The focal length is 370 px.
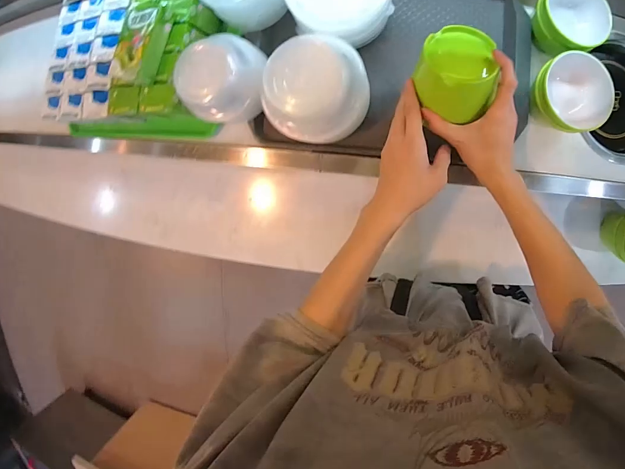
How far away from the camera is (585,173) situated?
47.6 centimetres

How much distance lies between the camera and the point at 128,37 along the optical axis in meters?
0.40

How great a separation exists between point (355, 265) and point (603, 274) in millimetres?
643

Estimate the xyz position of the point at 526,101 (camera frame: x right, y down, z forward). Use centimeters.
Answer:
(30.0, -18.7, 43.4)

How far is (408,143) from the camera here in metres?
0.40

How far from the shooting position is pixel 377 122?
0.51 metres

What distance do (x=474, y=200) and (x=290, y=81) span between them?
435mm

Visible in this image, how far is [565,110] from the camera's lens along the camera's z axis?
1.323ft

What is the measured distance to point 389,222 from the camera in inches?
15.50

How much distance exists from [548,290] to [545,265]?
0.03 m

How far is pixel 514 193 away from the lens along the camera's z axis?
14.93 inches

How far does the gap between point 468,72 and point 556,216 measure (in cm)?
42.9

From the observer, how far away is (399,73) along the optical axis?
491mm

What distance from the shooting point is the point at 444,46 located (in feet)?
1.16

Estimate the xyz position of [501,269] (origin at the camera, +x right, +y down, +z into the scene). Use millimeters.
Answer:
(361, 76, 648)

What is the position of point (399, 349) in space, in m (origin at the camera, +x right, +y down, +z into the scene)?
(0.097, 0.140, 0.417)
